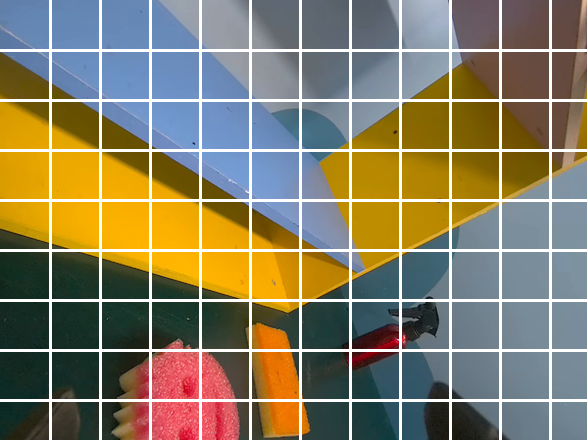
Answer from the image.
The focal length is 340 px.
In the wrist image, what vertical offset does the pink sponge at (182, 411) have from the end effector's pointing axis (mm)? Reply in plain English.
I'd say 158 mm down.

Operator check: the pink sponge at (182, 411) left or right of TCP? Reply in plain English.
The pink sponge at (182, 411)? left.

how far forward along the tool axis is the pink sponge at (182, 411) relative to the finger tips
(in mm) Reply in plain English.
105 mm from the fingertips.

